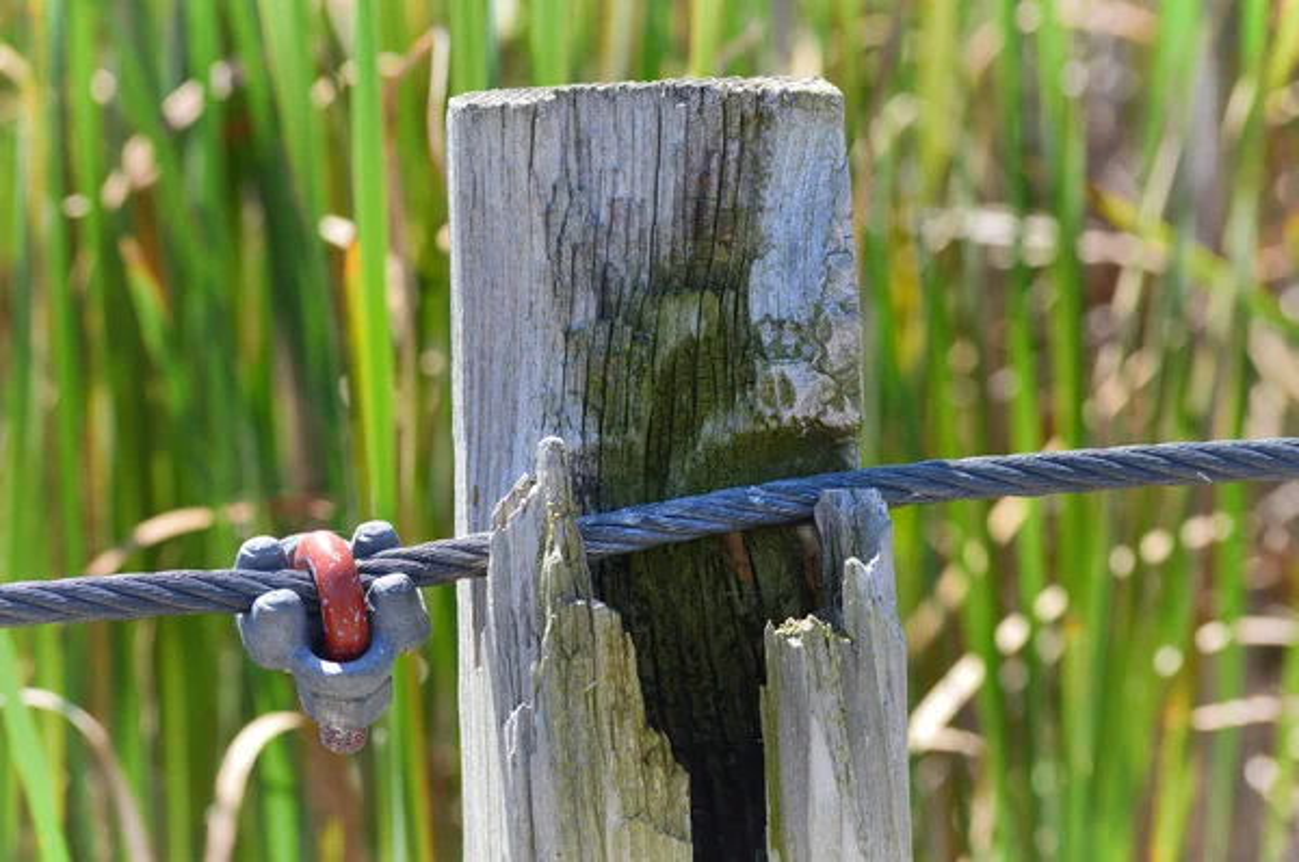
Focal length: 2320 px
true distance point (306, 590) to the wooden fence post near (650, 399) = 10.1 cm
true distance the red coated fitting near (336, 616) to point (559, 596) = 6.1 cm
true distance point (797, 672) to point (715, 388) = 8.5 cm
